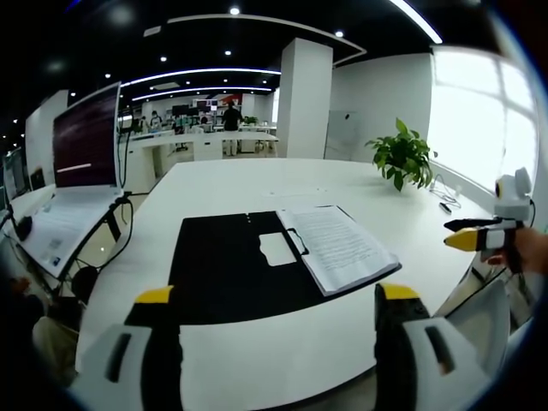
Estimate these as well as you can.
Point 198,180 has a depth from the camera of 74.5 centimetres.
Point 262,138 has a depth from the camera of 252.3 centimetres.
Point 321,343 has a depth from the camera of 19.6 centimetres.
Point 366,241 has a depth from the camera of 39.7 centimetres.
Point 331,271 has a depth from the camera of 31.7 centimetres.
